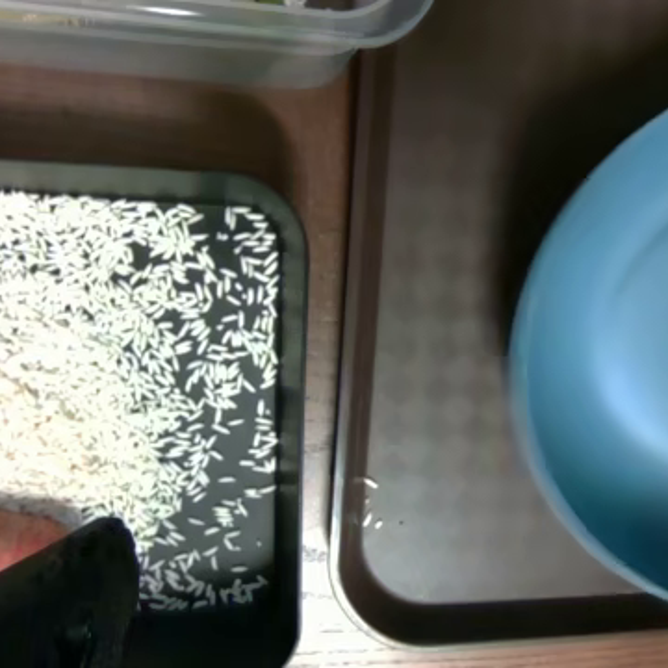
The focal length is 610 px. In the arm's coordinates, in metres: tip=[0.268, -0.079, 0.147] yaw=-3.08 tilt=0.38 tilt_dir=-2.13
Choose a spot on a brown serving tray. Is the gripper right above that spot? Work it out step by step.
Brown serving tray: pixel (522, 82)
Spot straight below the gripper: (323, 361)
Gap right in the picture: about 0.081 m
Gap up in the picture: about 0.113 m
Picture right, in the arm's axes = (cos(yaw), sin(yaw)) = (cos(-3.08), sin(-3.08)) = (-0.998, -0.062)
Picture up, in the arm's axes = (-sin(yaw), cos(yaw)) = (0.062, -0.998)
Move = gap right * picture right + gap up * picture up = 0.081 * (-0.998, -0.062) + 0.113 * (0.062, -0.998) = (-0.074, -0.118) m
New position = tip + move = (0.268, -0.079) + (-0.074, -0.118) = (0.194, -0.197) m
Distance to move = sqrt((-0.074)^2 + (-0.118)^2) = 0.139 m
Lined up (within 0.02 m)? 0.139 >= 0.02, so no
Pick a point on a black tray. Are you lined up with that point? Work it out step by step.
Black tray: pixel (242, 637)
Spot straight below the gripper: (323, 361)
Gap right in the picture: about -0.035 m
Gap up in the picture: about -0.113 m
Picture right, in the arm's axes = (cos(yaw), sin(yaw)) = (cos(-3.08), sin(-3.08)) = (-0.998, -0.062)
Picture up, in the arm's axes = (-sin(yaw), cos(yaw)) = (0.062, -0.998)
Move = gap right * picture right + gap up * picture up = -0.035 * (-0.998, -0.062) + (-0.113) * (0.062, -0.998) = (0.028, 0.115) m
New position = tip + move = (0.268, -0.079) + (0.028, 0.115) = (0.296, 0.036) m
Distance to move = sqrt(0.028^2 + 0.115^2) = 0.118 m
Lined up (within 0.02 m)? 0.118 >= 0.02, so no
